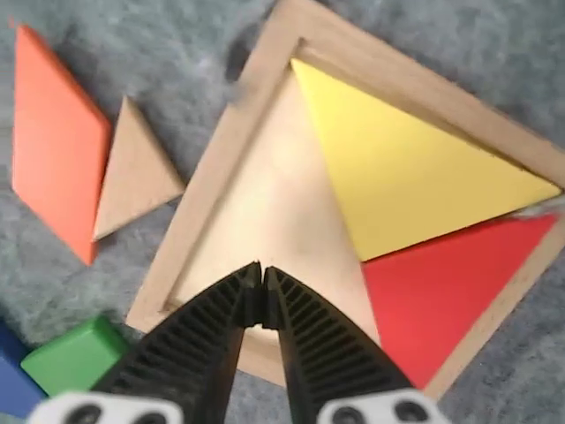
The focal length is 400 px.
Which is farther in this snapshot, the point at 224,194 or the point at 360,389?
the point at 224,194

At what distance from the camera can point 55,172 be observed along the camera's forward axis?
129mm

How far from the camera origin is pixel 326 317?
0.101m

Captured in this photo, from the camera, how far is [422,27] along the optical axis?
0.123 m

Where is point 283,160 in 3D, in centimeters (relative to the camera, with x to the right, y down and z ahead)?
(0.2, -1.6, 13.6)

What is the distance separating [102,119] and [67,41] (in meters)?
0.026

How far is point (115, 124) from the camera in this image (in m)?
0.134

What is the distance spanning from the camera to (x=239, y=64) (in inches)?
4.99

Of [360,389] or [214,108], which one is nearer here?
[360,389]

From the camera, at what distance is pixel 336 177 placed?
13.3 centimetres

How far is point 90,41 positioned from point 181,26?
0.029 meters

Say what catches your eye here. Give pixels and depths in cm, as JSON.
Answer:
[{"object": "red triangle", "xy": [441, 295], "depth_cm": 14.7}, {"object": "small tan triangle", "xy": [132, 173], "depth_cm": 13.1}, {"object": "square wooden tray", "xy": [216, 173], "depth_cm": 13.5}, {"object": "large yellow triangle", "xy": [398, 173], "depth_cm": 13.2}, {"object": "orange parallelogram", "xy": [56, 141], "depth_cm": 12.6}]

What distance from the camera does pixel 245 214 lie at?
0.469 feet

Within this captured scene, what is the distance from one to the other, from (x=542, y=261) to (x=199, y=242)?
0.402 ft

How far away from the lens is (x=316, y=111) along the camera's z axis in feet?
0.413

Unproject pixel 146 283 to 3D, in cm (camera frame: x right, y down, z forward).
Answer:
(-4.9, 2.8, 14.8)

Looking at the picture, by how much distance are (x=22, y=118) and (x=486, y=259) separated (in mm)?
160

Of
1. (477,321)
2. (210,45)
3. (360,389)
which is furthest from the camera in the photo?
(477,321)
